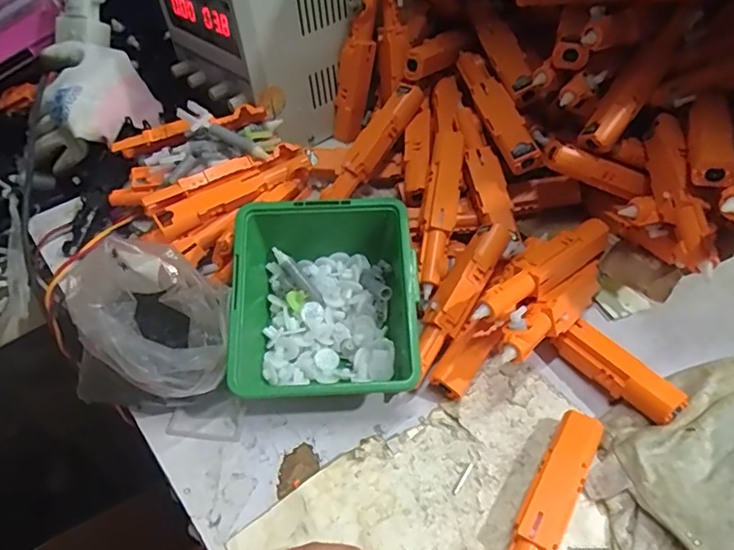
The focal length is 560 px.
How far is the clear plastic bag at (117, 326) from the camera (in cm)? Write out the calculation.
Edge pixels: (132, 238), (132, 406)
Real size ≈ 10.1 cm
Size in pixels = 406 - 238 = 168 px
Depth = focal length · real size / size in pixels = 560 · 10.1 / 168 = 33.7 cm
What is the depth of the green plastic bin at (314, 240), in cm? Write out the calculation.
Edge pixels: (322, 201), (322, 396)
Real size ≈ 12.5 cm
Size in pixels = 396 - 201 = 195 px
Depth = focal length · real size / size in pixels = 560 · 12.5 / 195 = 35.9 cm
